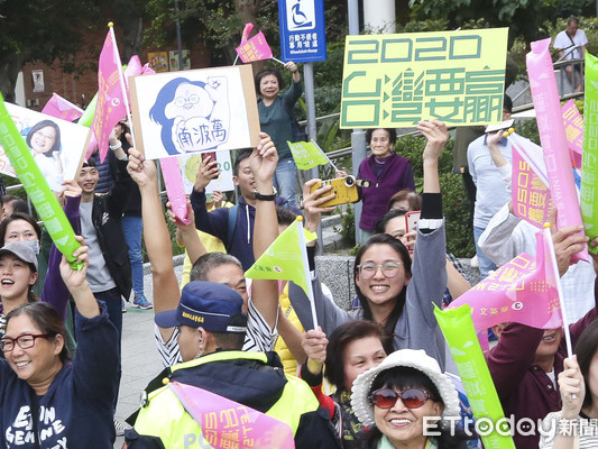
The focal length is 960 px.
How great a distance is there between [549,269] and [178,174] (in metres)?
2.50

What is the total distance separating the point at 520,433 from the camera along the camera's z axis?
3681 millimetres

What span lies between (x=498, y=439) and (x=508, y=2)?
12.3 m

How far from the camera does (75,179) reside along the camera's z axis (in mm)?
5162

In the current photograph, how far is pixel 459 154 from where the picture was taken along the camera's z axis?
8935mm

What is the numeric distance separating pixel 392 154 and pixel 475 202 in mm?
886

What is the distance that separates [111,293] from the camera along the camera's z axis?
6.89m

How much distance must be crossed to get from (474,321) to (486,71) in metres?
1.79

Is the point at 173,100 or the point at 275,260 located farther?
the point at 173,100

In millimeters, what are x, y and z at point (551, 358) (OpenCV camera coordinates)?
(1032, 548, 3947)

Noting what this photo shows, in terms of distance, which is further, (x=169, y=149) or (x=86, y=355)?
(x=169, y=149)

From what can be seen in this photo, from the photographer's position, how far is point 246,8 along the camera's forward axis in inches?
881

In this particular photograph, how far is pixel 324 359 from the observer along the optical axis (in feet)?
12.6

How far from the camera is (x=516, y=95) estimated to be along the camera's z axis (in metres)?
17.8

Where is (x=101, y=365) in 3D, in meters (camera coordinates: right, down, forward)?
(-0.77, 0.55, 3.74)

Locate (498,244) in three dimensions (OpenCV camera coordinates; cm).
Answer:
(108, 11, 521)

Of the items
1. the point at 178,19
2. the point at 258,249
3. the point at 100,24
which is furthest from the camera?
the point at 100,24

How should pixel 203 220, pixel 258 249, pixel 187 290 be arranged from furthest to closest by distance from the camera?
pixel 203 220
pixel 258 249
pixel 187 290

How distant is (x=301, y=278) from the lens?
4.03m

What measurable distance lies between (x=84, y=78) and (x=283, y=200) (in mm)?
29151

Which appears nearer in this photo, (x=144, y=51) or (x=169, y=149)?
(x=169, y=149)

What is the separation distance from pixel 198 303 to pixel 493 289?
111 cm

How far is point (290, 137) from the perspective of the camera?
10570 mm
